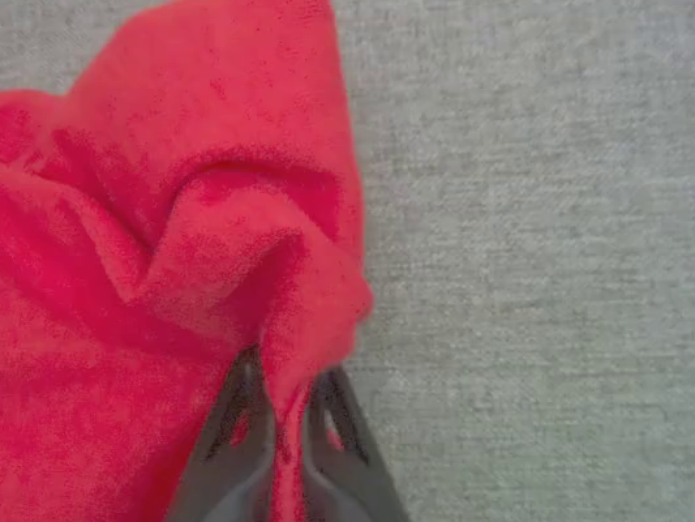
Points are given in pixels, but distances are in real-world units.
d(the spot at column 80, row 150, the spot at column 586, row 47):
8.5 centimetres
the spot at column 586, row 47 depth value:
11.4 centimetres
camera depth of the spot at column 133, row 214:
10.3 centimetres
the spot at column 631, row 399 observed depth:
10.3 centimetres
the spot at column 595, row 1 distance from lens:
11.5 centimetres
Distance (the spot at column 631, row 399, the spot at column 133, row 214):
8.3 centimetres
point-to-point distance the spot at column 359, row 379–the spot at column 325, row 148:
3.9 centimetres
